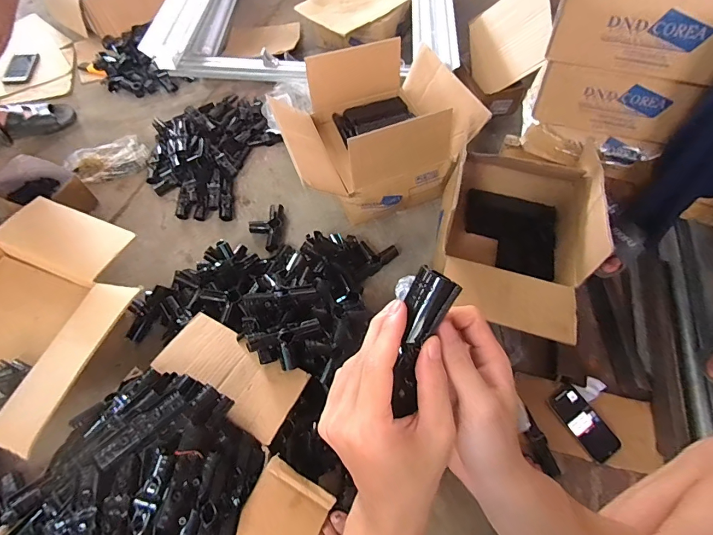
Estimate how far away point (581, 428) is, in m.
0.786
